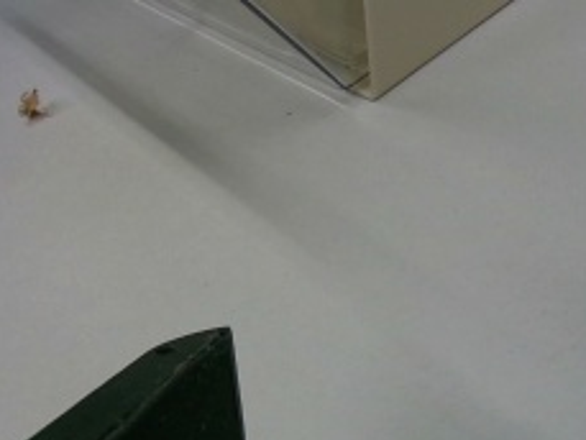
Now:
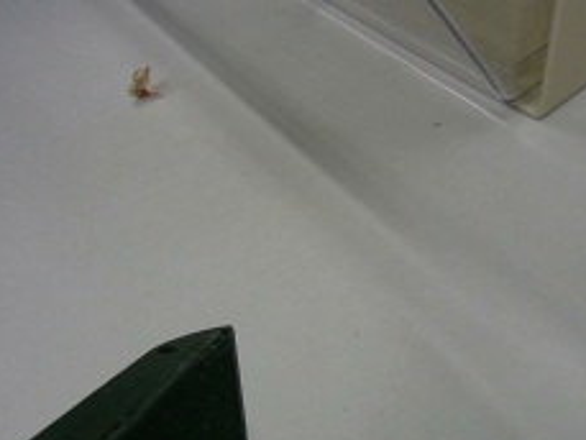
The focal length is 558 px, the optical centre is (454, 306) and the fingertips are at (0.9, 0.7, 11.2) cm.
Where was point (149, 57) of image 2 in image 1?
[36, 80]
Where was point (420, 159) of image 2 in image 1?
[274, 143]
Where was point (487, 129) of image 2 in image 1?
[331, 113]
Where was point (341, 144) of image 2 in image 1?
[209, 140]
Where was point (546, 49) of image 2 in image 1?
[366, 42]
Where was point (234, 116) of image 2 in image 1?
[115, 125]
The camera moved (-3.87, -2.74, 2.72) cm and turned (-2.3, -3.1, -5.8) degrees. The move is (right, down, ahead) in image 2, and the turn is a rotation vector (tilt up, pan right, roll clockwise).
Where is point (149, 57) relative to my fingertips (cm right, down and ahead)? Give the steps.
Match in image 1: (36, 80)
Lens distortion: small
Without the rotation = (36, 80) rotated by (2.3, 3.1, 5.8) degrees = (99, 23)
Parallax in x = 99 − 149 = -50 px
Pixels from centre = 99 − 454 = -355 px
Depth = (focal length × move right − pixels from centre × move ahead) / parallax = (558 × (-3.87) − (-355) × 2.72) / (-50) = (-2159.46 − (-965.6)) / (-50) = -1193.86 / (-50) = 23.9 cm
Right of the camera = (x − centre x) × depth / focal length = (149 − 454) × 23.9 / 558 = -13.1 cm
Down from the camera = (y − centre y) × depth / focal length = (57 − 306) × 23.9 / 558 = -10.7 cm
From the fingertips = (right, down, depth) − fingertips = (-13.1, -10.7, 23.9) − (0.9, 0.7, 11.2) = (-14.0, -11.4, 12.7) cm
Is that point where the fingertips would close? no
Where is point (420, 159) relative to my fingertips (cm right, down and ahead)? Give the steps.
Match in image 1: (274, 143)
Lens distortion: small
Without the rotation = (274, 143) rotated by (2.3, 3.1, 5.8) degrees = (323, 105)
Parallax in x = 323 − 420 = -97 px
Pixels from centre = 323 − 454 = -131 px
Depth = (focal length × move right − pixels from centre × move ahead) / parallax = (558 × (-3.87) − (-131) × 2.72) / (-97) = (-2159.46 − (-356.32)) / (-97) = -1803.14 / (-97) = 18.6 cm
Right of the camera = (x − centre x) × depth / focal length = (420 − 454) × 18.6 / 558 = -1.1 cm
Down from the camera = (y − centre y) × depth / focal length = (159 − 306) × 18.6 / 558 = -4.9 cm
From the fingertips = (right, down, depth) − fingertips = (-1.1, -4.9, 18.6) − (0.9, 0.7, 11.2) = (-2.0, -5.6, 7.4) cm
Is that point where the fingertips would close? no
